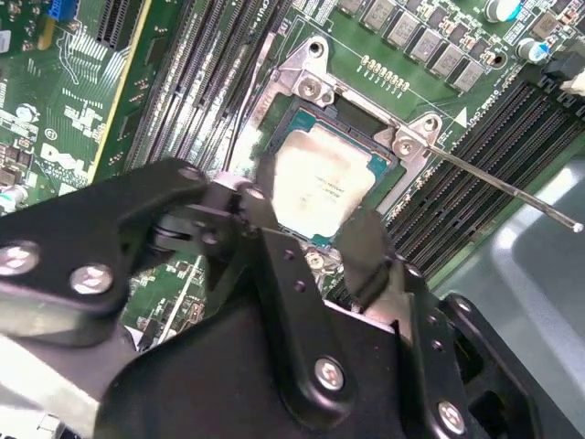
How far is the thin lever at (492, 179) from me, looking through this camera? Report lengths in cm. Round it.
16 cm

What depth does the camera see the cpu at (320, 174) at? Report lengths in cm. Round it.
16 cm

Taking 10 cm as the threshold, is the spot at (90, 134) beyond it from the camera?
yes

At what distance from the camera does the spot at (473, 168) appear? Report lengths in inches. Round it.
6 in

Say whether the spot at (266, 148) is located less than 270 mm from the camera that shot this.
yes

